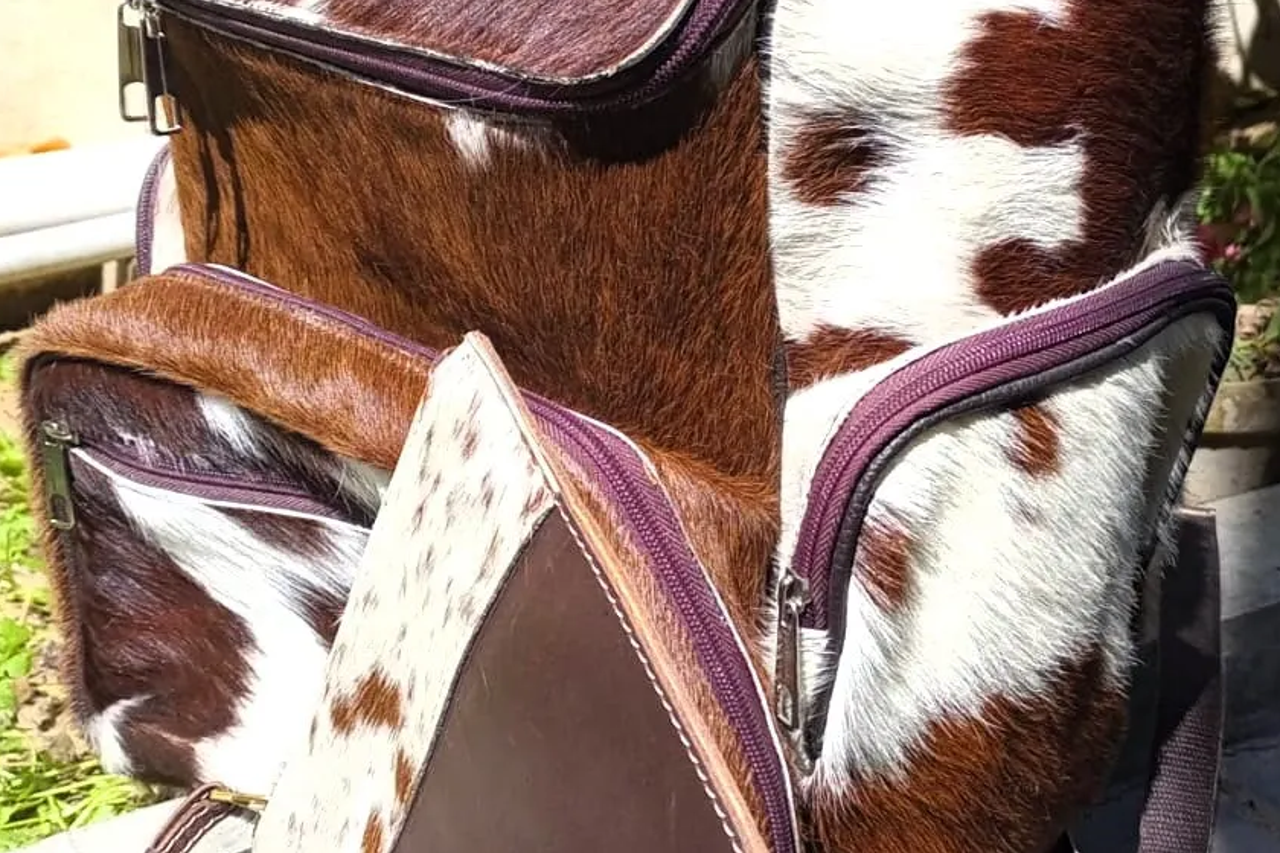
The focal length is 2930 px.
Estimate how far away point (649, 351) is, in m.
0.783
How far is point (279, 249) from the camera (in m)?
0.877
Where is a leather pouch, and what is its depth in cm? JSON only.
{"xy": [528, 835], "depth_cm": 73.0}
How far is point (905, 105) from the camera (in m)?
0.757
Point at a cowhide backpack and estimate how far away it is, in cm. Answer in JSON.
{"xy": [649, 309], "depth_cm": 77.8}
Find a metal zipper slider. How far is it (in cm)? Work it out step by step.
Location: (791, 651)
Edges: (790, 733), (791, 570)
Span in the image = √((791 - 790)² + (733 - 570)²) = 163 px
Real span ≈ 4.2 cm
Distance from the camera = focal length · real span / span in the image = 2930 · 4.2 / 163 = 75.5 cm
